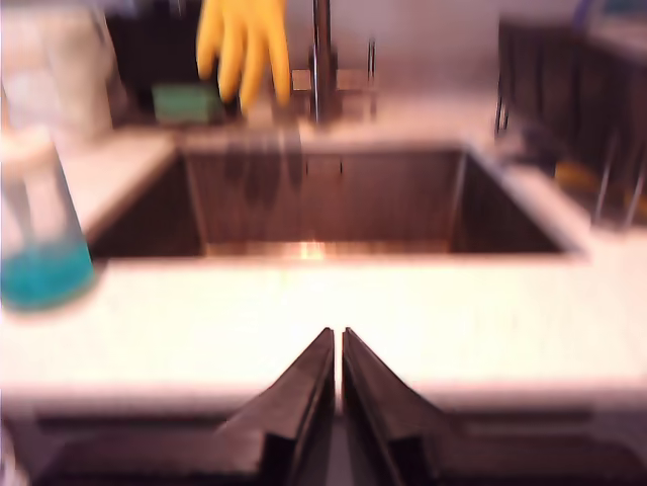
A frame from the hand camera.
Prompt: Am I right that the point at (90,137) is closer to the camera than the point at (625,341), or not? True or false?
Response: false

Prompt: Need depth of the point at (542,361) from the camera.
Response: Approximately 27.4cm.

Prompt: Of the point at (90,101) and the point at (57,431), which one is farther from the camera?
Response: The point at (90,101) is the more distant one.

